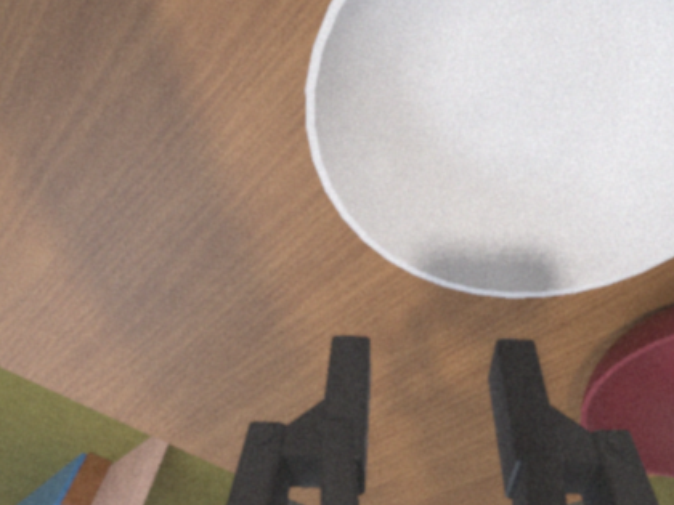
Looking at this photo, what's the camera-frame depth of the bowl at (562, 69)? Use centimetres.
19.4 cm

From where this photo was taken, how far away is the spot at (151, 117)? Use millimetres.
243 mm

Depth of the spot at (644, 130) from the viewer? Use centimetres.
20.2 cm

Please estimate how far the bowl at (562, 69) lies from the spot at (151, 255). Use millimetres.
237 mm

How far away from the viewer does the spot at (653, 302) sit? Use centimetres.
27.7 cm

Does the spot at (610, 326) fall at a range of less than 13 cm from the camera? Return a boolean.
False

